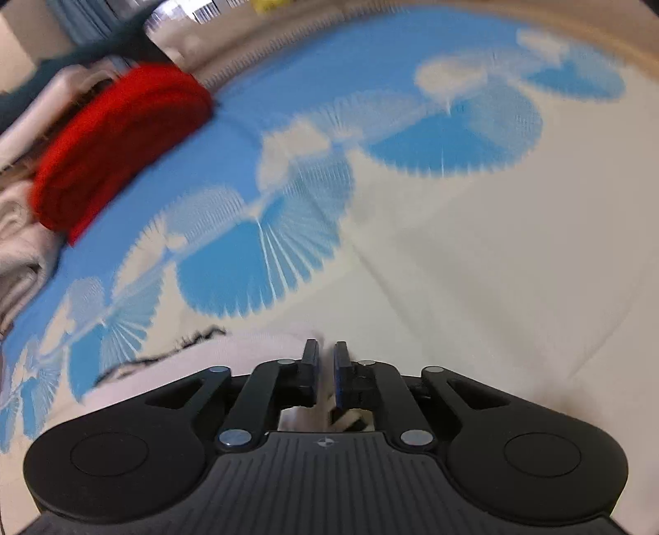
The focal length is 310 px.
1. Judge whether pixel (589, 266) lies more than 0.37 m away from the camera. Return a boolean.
false
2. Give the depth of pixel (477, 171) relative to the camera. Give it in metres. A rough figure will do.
approx. 0.28 m
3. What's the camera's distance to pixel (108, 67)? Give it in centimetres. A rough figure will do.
approx. 53 cm
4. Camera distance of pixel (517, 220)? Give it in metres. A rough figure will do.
approx. 0.23 m
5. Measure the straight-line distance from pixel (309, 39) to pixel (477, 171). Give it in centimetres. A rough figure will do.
approx. 90 cm
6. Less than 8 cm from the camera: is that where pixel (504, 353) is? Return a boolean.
false
